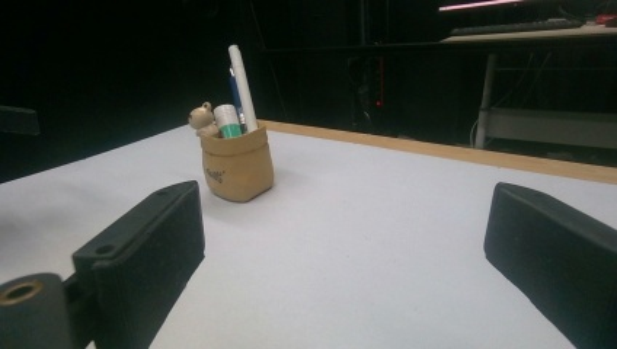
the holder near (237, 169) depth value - 33.8 cm.
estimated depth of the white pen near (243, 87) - 36.8 cm.
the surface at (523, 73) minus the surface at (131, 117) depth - 44.6 cm.
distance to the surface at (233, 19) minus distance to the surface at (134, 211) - 136.3 cm.
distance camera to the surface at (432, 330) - 19.0 cm.
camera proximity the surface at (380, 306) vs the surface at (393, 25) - The surface at (380, 306).
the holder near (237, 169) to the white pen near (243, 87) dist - 10.0 cm.
